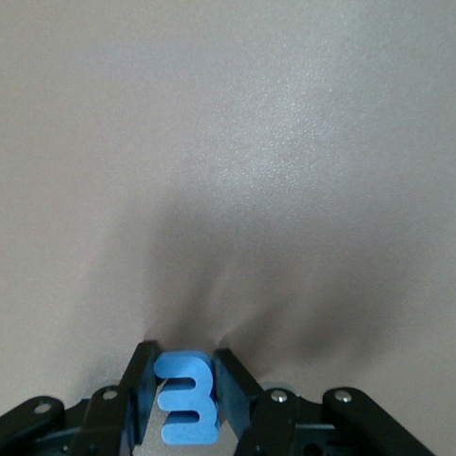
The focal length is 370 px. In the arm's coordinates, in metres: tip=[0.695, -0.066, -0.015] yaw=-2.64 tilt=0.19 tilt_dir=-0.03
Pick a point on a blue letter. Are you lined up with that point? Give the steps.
Blue letter: at (185, 411)
Spot straight below the gripper: (188, 363)
Offset right in the picture ~ 0.000 m
Offset up in the picture ~ -0.016 m
Picture right, in the arm's axes = (cos(yaw), sin(yaw)) = (cos(-2.64), sin(-2.64)) = (-0.877, -0.481)
Picture up, in the arm's axes = (-sin(yaw), cos(yaw)) = (0.481, -0.877)
Move = offset right * picture right + offset up * picture up = 0.000 * (-0.877, -0.481) + (-0.016) * (0.481, -0.877) = (-0.008, 0.014) m
New position = tip + move = (0.695, -0.066) + (-0.008, 0.014) = (0.687, -0.052) m
Length of the move = sqrt((-0.008)**2 + 0.014**2) = 0.016 m
Lined up (within 0.02 m)? 0.016 < 0.02, so yes
